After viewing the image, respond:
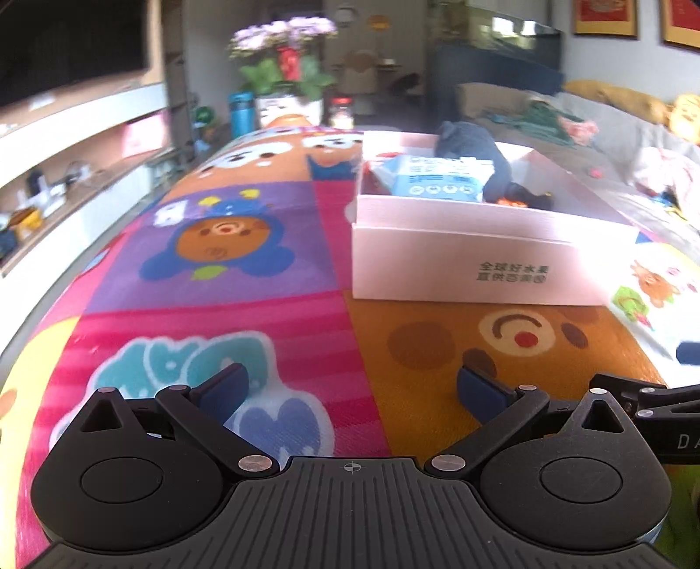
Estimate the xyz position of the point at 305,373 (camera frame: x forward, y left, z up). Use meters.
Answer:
(0.162, 0.023, -0.043)

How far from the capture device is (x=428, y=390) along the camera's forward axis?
0.497 ft

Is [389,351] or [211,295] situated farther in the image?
[211,295]

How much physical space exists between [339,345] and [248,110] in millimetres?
759

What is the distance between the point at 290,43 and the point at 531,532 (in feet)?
4.39

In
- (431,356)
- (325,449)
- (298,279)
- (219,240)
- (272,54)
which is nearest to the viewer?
(325,449)

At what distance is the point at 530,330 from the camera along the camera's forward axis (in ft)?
0.59

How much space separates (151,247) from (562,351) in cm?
33.0

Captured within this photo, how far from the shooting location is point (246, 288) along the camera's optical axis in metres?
0.22

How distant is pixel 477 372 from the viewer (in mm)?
122

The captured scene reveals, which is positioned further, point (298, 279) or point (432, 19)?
point (432, 19)

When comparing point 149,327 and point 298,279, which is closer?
point 149,327

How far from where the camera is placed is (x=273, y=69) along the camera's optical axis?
100.2cm

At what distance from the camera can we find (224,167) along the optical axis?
1.304 ft

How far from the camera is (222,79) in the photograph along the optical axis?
2.86m

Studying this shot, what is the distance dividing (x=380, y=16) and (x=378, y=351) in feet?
18.38

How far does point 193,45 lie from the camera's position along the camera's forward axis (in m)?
2.16

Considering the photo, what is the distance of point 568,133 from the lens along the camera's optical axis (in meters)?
1.18

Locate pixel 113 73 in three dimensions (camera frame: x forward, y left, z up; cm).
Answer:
(130.8, 149.4, 135.9)

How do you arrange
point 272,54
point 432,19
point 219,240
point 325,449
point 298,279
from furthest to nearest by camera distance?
point 432,19
point 272,54
point 219,240
point 298,279
point 325,449

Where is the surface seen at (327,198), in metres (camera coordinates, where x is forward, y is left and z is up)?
(0.333, 0.025, 0.094)

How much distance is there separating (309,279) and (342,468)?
17.3cm

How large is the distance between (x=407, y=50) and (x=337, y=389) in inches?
202.27
